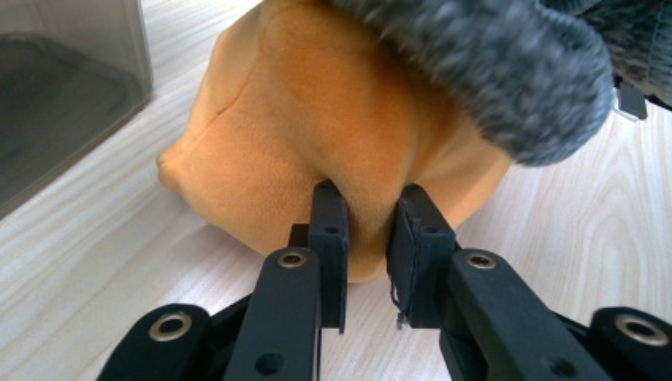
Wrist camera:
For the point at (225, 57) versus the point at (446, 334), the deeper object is the point at (225, 57).
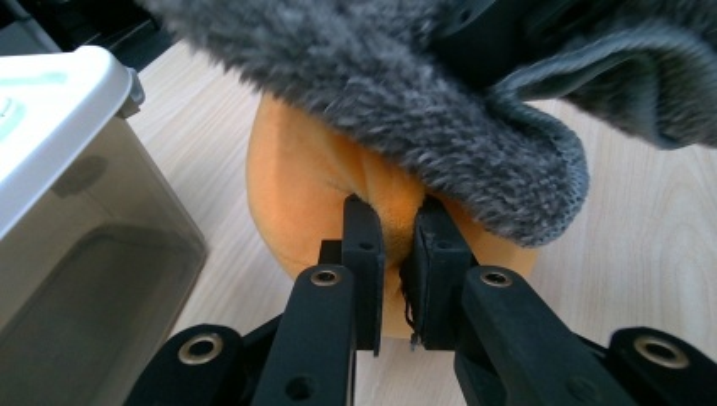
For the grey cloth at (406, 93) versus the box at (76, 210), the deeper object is the box.
